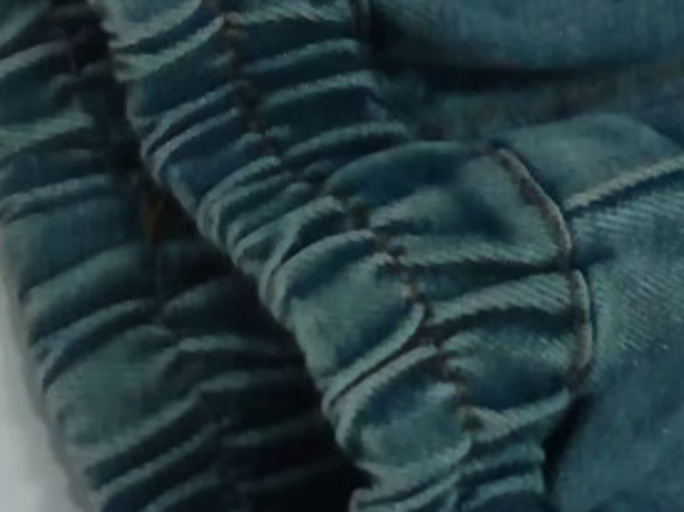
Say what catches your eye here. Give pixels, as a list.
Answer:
- ruffled elastic band [307, 217]

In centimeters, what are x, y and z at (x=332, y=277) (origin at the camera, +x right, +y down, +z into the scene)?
(-0.1, 0.3, 20.2)

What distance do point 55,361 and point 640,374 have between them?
8.6 centimetres

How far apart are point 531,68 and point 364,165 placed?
1.44 inches

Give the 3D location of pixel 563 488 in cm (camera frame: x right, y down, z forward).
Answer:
(3.2, 3.4, 22.1)

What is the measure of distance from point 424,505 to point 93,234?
5.7 centimetres

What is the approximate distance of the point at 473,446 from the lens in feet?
0.66

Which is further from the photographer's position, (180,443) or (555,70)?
(555,70)

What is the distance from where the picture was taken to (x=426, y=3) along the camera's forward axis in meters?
0.22

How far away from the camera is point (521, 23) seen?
233 millimetres

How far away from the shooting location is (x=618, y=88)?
0.24 m

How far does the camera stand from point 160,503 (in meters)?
0.20

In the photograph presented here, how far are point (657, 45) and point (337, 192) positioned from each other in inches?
2.66

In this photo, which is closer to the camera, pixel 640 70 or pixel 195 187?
pixel 195 187

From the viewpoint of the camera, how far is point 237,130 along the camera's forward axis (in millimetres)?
207

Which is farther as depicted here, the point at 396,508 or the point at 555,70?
the point at 555,70

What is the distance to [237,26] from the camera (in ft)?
0.68

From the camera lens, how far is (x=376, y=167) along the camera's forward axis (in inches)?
8.42
